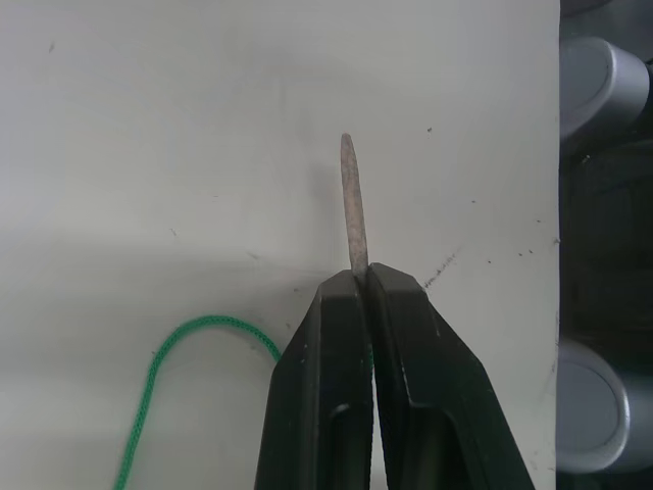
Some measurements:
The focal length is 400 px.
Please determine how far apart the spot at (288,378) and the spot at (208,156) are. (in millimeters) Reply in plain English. A straight line from the spot at (288,378) to the spot at (208,156) would be 76 millimeters long.
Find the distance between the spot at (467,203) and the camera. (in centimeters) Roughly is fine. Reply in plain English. The spot at (467,203) lies at roughly 13 centimeters from the camera.
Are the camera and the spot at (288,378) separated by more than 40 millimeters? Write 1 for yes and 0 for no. 1
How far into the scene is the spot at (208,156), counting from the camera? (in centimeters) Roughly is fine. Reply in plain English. The distance from the camera to the spot at (208,156) is 12 centimeters.
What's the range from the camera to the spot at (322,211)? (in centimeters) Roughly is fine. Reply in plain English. The spot at (322,211) is at a depth of 12 centimeters.
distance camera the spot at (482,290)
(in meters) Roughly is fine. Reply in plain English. The spot at (482,290) lies at roughly 0.13 meters from the camera.
